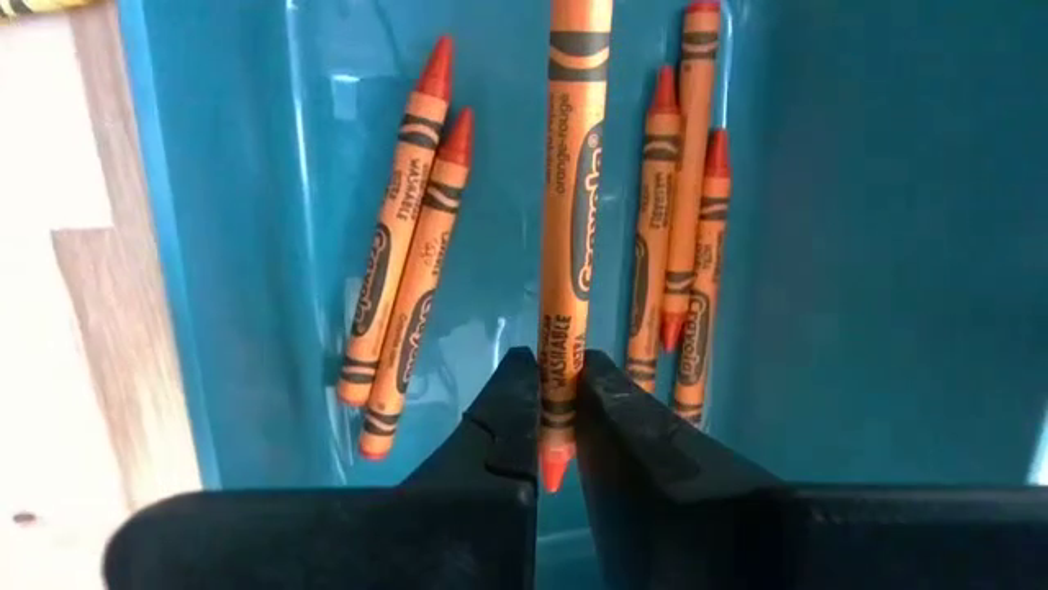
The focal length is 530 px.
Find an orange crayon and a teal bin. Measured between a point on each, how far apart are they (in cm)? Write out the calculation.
Orange crayon: at (431, 97), depth: about 12.3 cm
Teal bin: at (881, 343), depth: about 11.3 cm
Difference across the image: about 11.3 cm
Depth difference = 12.3 - 11.3 = 1.0 cm
Total distance = sqrt(difference across the image^2 + depth difference^2) = sqrt(11.3^2 + 1.0^2) = 11.3 cm
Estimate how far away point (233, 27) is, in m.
0.098
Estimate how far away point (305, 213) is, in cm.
12.7
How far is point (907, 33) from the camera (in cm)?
10.3
